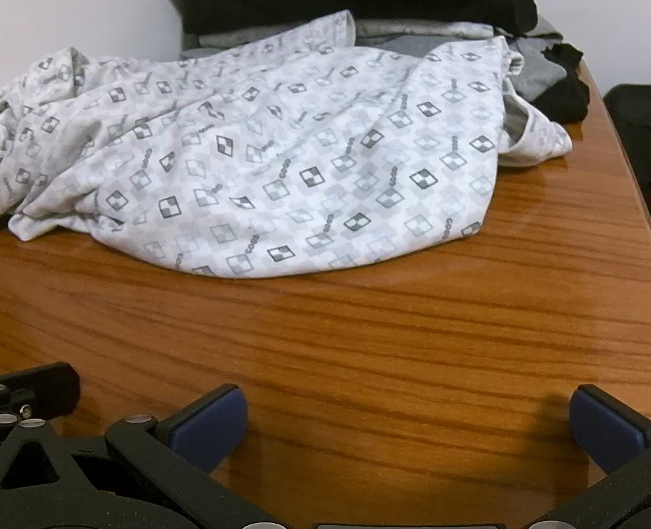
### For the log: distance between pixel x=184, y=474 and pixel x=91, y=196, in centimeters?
23 cm

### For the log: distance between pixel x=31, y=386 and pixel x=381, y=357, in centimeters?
12 cm

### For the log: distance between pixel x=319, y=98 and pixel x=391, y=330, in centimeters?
18 cm

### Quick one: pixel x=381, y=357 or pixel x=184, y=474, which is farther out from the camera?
pixel x=381, y=357

